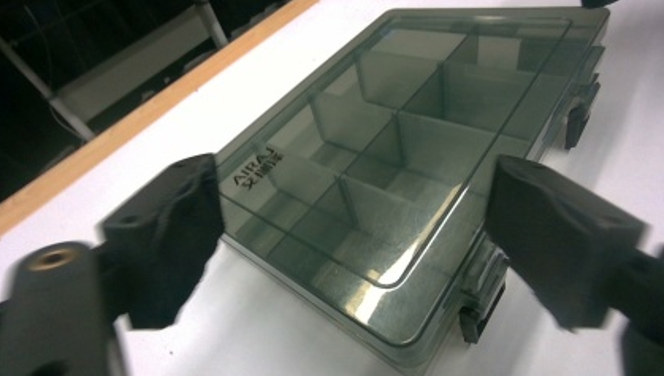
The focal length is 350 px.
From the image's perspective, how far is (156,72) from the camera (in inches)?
62.01

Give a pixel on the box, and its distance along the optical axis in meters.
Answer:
(408, 157), 0.192 meters

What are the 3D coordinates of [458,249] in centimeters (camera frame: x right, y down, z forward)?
(4.0, 2.0, 10.9)

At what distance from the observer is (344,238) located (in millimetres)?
177

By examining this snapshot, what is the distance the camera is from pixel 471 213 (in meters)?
0.117

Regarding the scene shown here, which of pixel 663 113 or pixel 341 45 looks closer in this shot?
pixel 663 113

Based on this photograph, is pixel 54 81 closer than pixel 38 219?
No

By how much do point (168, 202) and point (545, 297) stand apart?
8.7 centimetres

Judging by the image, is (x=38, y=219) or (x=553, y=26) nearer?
(x=553, y=26)

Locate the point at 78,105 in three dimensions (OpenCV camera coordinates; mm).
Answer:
(-1017, -331, 1367)

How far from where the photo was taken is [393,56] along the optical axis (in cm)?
21.3

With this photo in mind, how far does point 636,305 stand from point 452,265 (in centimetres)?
4.9

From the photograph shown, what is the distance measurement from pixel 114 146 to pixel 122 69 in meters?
1.364

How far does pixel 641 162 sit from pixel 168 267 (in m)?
0.213

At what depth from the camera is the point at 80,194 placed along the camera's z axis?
0.274 meters

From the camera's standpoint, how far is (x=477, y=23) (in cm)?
20.7

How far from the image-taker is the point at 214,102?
1.056 feet

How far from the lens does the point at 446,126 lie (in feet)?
0.526
